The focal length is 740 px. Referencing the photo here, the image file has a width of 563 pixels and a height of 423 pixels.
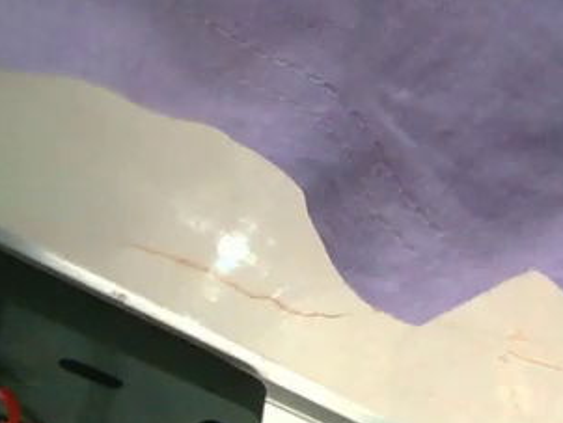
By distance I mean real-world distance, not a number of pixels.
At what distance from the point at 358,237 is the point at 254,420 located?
0.247ft

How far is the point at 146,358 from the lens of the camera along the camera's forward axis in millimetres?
183

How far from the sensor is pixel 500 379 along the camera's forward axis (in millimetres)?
181

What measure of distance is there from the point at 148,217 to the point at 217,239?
0.047 feet

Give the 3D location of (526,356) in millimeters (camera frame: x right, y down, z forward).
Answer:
(60, 36, 173)

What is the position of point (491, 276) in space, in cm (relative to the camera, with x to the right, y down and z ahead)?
(4.4, 1.4, 15.2)

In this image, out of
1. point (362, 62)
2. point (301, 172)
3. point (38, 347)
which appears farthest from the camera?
point (38, 347)

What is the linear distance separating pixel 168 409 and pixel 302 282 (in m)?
0.063

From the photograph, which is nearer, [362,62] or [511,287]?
[362,62]

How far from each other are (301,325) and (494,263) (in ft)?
0.163

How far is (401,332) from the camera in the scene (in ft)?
0.561

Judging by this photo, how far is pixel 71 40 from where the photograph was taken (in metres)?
0.123

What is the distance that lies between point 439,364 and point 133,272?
0.250ft

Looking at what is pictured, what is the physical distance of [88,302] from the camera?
0.583 feet

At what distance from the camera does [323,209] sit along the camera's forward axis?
0.471 feet

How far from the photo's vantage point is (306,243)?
15.2cm

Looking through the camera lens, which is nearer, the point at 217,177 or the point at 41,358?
the point at 217,177

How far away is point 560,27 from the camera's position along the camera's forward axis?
0.106m

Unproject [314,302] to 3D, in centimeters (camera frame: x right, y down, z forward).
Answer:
(0.8, 2.1, 16.6)

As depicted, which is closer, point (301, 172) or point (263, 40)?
point (263, 40)

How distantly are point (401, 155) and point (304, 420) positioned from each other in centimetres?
10.6

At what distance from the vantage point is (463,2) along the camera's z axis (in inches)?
4.18

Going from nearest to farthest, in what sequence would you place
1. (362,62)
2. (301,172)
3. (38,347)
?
(362,62) < (301,172) < (38,347)
